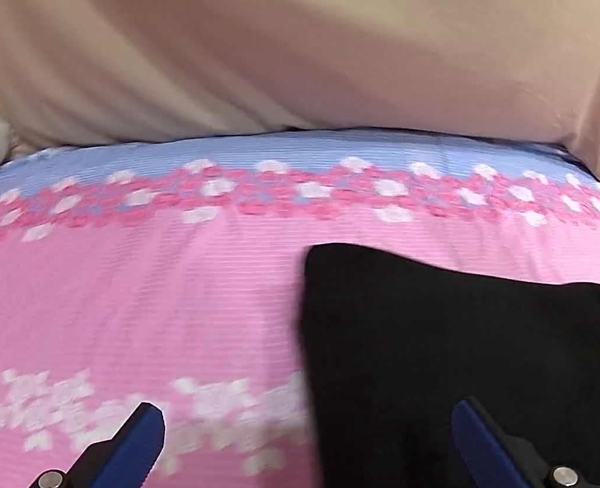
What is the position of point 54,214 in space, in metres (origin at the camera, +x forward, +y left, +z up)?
(0.363, 0.295, 0.047)

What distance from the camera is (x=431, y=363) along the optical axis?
0.201 metres

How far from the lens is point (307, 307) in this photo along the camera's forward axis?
0.814ft

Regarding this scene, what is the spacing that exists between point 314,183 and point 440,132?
0.847 ft

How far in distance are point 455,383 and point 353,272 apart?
0.111 meters

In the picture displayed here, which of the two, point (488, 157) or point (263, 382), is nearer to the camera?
point (263, 382)

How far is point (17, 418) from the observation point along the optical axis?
166 millimetres

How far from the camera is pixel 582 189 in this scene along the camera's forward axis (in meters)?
0.473

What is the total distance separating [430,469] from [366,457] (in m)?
0.035

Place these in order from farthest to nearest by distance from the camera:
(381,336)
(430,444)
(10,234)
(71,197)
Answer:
(71,197)
(10,234)
(381,336)
(430,444)

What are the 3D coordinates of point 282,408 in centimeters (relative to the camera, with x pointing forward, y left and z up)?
(19.6, 1.1, -9.6)

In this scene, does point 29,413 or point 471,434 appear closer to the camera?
point 471,434

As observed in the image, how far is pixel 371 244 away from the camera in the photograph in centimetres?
32.9

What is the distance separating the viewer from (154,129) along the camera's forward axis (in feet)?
1.582

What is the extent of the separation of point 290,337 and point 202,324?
0.063m

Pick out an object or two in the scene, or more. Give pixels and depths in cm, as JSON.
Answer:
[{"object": "black pants", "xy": [494, 385], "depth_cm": 18.6}, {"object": "big beige cloth", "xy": [309, 22], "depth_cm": 33.5}, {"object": "bed", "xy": [131, 292], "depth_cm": 26.5}]

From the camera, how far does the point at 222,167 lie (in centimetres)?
43.7

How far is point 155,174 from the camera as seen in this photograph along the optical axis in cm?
42.6
